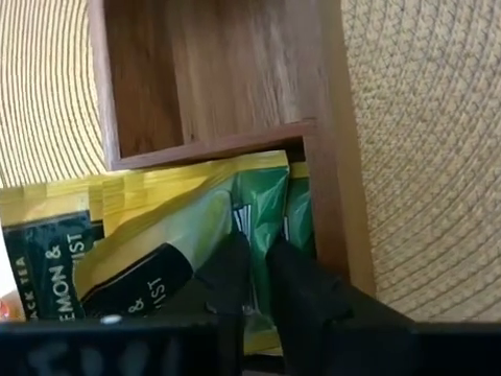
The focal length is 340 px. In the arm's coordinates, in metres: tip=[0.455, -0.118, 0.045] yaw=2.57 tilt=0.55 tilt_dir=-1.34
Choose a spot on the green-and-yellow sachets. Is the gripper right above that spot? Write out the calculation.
Green-and-yellow sachets: at (154, 226)
Spot straight below the gripper: (285, 240)
Offset right in the image ~ -0.023 m
Offset up in the image ~ 0.009 m
Image right, in the arm's axes = (cos(yaw), sin(yaw)) = (cos(2.57), sin(2.57)) = (-0.841, 0.541)
Image up, in the arm's axes = (-sin(yaw), cos(yaw)) = (-0.541, -0.841)
Move = offset right * image right + offset up * image up = -0.023 * (-0.841, 0.541) + 0.009 * (-0.541, -0.841) = (0.014, -0.020) m
Target = tip + move = (0.455, -0.118) + (0.014, -0.020) = (0.469, -0.138) m
Length of the move = sqrt(0.014**2 + (-0.020)**2) = 0.024 m
Lined up (within 0.02 m)? 0.024 >= 0.02, so no
